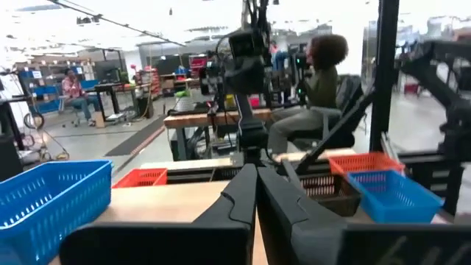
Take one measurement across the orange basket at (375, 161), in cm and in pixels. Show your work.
Physical size ≈ 16.0 cm
Opposite edges: (330, 165), (395, 161)
Size in pixels = √((395 - 330)² + (165 - 161)²) = 65 px
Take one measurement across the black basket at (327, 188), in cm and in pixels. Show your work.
Physical size ≈ 13.9 cm
Opposite edges: (306, 176), (358, 205)
Size in pixels = √((358 - 306)² + (205 - 176)²) = 60 px
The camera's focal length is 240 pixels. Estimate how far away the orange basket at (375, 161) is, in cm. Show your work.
Depth = focal length × physical size / size in pixels = 240 × 16.0 / 65 = 59.1 cm
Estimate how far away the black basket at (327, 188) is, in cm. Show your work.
Depth = focal length × physical size / size in pixels = 240 × 13.9 / 60 = 55.6 cm
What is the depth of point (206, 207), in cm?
32.0
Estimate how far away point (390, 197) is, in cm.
54.8
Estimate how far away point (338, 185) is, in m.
0.572
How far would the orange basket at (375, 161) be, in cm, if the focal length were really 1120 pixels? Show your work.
Depth = focal length × physical size / size in pixels = 1120 × 16.0 / 65 = 275.7 cm
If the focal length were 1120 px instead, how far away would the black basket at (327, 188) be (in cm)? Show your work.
Depth = focal length × physical size / size in pixels = 1120 × 13.9 / 60 = 259.5 cm
